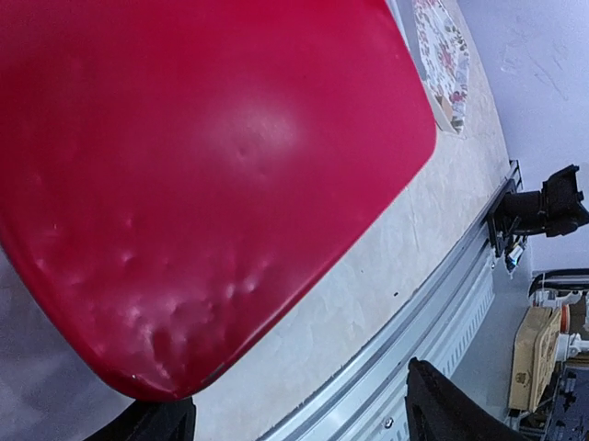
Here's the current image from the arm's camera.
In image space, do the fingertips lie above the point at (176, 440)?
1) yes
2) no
1
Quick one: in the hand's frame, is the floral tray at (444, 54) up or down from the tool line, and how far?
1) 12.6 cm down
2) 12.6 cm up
2
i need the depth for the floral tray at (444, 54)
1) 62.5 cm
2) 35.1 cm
2
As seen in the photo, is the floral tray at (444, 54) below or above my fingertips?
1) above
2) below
1
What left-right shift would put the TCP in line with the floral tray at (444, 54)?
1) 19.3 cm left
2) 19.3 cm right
2
